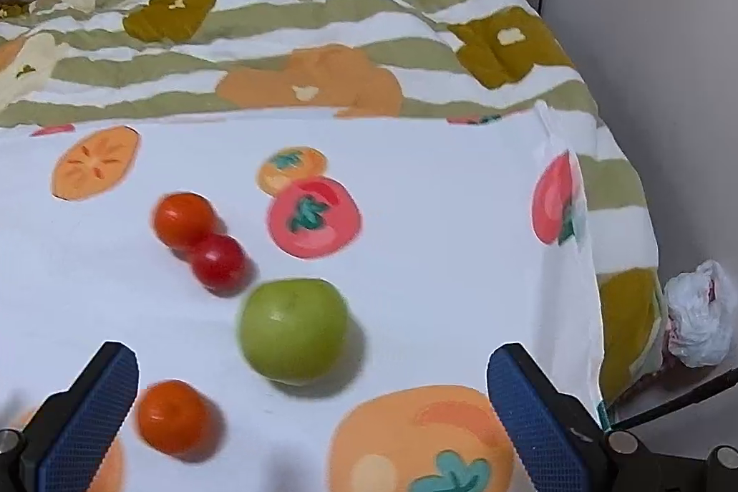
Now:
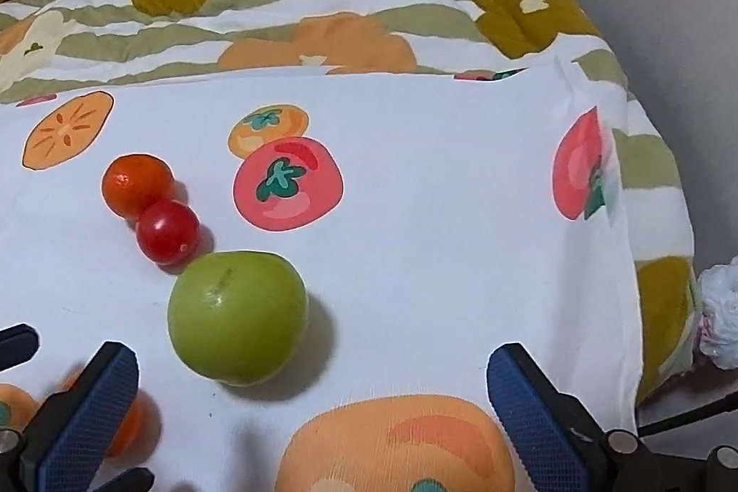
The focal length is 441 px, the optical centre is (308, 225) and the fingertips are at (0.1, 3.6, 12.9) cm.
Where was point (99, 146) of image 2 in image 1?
[132, 180]
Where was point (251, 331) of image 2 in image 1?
[310, 342]
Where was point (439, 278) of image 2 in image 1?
[445, 294]
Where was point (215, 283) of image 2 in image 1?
[282, 306]
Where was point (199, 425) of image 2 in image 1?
[259, 418]
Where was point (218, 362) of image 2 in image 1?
[283, 367]
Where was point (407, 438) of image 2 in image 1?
[429, 419]
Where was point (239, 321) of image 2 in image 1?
[302, 335]
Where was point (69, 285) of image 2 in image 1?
[123, 308]
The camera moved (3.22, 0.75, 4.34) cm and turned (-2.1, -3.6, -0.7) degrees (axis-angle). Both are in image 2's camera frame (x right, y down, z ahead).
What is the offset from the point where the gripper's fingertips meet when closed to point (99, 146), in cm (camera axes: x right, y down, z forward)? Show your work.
Same point in image 1: (132, 180)
Lens distortion: too large to triangulate
Depth by eye ≈ 27.8 cm
Right of the camera ≈ -14.5 cm
Down from the camera ≈ -5.5 cm
From the fingertips = (right, down, depth) − fingertips = (-14.5, -5.5, 27.8) − (0.1, 3.6, 12.9) = (-14.6, -9.1, 14.9) cm
If I closed now, would that point be between the fingertips? no
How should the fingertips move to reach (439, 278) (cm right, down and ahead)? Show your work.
Same point in image 1: (445, 294)
Lens distortion: too large to triangulate
Depth by eye ≈ 18.5 cm
Right of the camera ≈ 5.7 cm
Down from the camera ≈ 2.3 cm
From the fingertips = (right, down, depth) − fingertips = (5.7, 2.3, 18.5) − (0.1, 3.6, 12.9) = (5.6, -1.3, 5.6) cm
If I closed now, would that point be between the fingertips? no
